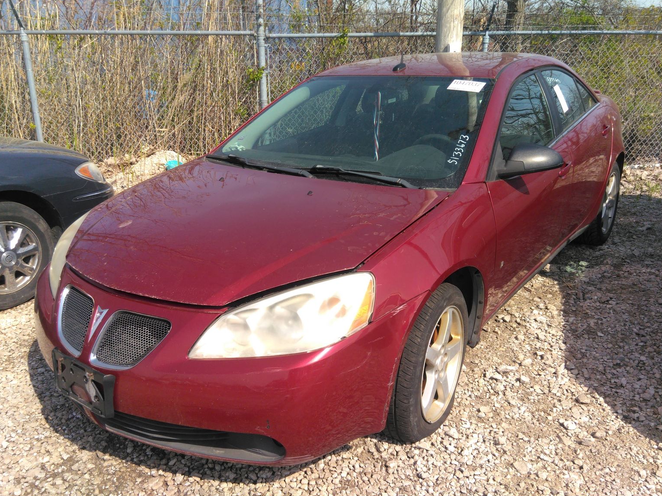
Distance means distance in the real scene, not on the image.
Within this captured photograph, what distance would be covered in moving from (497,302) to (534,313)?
0.92 metres

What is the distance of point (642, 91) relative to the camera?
7766 millimetres

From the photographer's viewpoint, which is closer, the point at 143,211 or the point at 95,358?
the point at 95,358

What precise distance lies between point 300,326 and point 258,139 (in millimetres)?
1823

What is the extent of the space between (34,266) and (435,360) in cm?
296

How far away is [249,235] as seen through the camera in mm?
2401

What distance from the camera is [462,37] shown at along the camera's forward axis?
7.19m

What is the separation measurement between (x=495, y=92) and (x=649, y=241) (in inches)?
118

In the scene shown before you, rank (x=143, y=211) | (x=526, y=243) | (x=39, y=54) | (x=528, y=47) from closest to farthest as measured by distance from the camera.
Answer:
(x=143, y=211), (x=526, y=243), (x=39, y=54), (x=528, y=47)

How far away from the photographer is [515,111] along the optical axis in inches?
129

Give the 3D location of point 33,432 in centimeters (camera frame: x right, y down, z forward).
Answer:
(-142, 88, 270)

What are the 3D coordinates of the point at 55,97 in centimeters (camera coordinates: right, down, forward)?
(-335, -183, 686)

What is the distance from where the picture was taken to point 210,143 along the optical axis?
7.40 m

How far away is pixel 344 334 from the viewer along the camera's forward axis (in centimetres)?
205

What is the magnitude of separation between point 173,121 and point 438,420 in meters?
5.80

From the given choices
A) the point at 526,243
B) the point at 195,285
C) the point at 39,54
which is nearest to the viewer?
the point at 195,285

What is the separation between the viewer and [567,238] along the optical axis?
13.2ft

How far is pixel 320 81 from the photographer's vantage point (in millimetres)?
3756

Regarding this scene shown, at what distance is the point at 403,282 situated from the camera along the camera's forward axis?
2.23 metres

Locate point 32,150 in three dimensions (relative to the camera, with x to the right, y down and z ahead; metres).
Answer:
(-2.16, -0.71, 4.10)

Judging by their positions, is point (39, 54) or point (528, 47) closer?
point (39, 54)

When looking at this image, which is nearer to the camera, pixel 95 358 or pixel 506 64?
pixel 95 358

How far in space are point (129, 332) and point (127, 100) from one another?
5.69 metres
